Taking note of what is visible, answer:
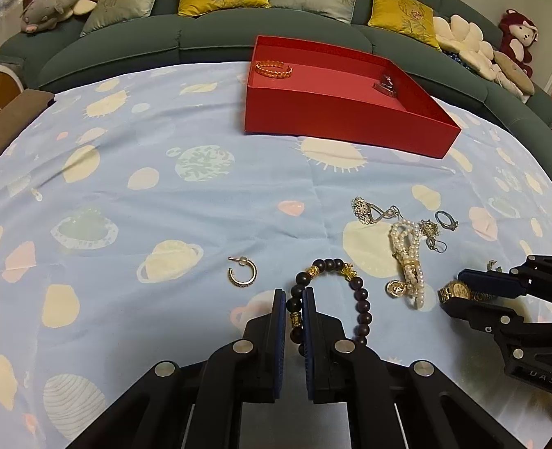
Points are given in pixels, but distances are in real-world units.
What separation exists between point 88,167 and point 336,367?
25.9cm

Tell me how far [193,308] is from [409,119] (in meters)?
0.252

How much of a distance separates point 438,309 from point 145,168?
26.0cm

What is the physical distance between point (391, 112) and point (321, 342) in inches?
8.66

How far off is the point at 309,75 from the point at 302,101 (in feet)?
0.638

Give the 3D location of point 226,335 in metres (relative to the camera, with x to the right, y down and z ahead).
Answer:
(-0.028, 0.061, 0.130)

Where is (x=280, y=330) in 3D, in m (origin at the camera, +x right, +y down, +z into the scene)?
(0.001, 0.040, 0.090)

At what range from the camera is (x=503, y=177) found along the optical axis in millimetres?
274

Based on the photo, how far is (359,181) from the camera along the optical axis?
8.32 inches

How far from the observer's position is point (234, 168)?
0.206 metres

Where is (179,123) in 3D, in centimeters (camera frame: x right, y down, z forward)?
(-10.4, -10.7, 24.1)

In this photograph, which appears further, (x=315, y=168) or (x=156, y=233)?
(x=315, y=168)

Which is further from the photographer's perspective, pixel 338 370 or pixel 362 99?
pixel 362 99

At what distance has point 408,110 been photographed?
32.2 cm

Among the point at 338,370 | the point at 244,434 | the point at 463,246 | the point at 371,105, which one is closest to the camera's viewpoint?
the point at 338,370

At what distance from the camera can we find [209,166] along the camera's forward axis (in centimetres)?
20.6

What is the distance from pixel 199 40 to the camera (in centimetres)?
67.9

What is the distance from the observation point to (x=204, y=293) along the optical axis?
0.468 ft

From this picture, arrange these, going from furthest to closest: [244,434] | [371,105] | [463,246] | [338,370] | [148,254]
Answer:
[371,105] → [463,246] → [148,254] → [244,434] → [338,370]

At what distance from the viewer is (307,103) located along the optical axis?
20.8cm

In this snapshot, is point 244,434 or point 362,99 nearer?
point 244,434

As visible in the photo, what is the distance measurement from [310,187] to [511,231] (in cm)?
25.3

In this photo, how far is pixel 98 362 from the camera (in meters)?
0.106
